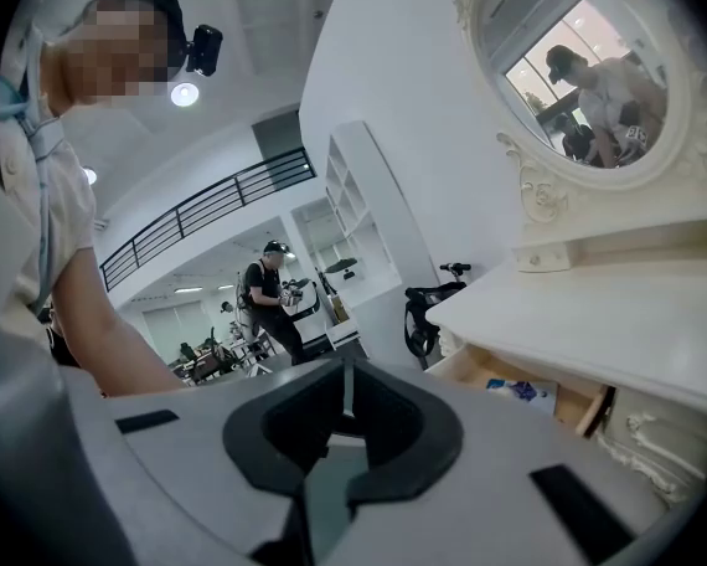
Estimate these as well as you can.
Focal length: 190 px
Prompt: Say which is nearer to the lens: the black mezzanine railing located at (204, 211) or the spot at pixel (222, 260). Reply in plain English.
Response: Comparing the black mezzanine railing located at (204, 211) and the spot at pixel (222, 260), the smaller distance from the camera belongs to the black mezzanine railing located at (204, 211).

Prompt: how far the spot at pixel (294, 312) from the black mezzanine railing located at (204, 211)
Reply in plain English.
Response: From the spot at pixel (294, 312) to the black mezzanine railing located at (204, 211) it is 3.03 metres.

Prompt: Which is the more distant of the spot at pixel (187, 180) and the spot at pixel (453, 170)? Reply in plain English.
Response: When the spot at pixel (187, 180) and the spot at pixel (453, 170) are compared by camera distance, the farther is the spot at pixel (187, 180).

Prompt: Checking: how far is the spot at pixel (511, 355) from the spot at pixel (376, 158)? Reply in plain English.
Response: The spot at pixel (511, 355) and the spot at pixel (376, 158) sit about 1.29 metres from each other.

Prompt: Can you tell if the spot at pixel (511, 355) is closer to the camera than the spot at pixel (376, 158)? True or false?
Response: true

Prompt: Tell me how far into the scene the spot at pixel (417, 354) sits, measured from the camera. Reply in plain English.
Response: Along the camera's viewing axis, the spot at pixel (417, 354) is 0.83 metres out.

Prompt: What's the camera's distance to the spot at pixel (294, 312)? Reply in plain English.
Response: The distance between the lens and the spot at pixel (294, 312) is 2.63 metres.

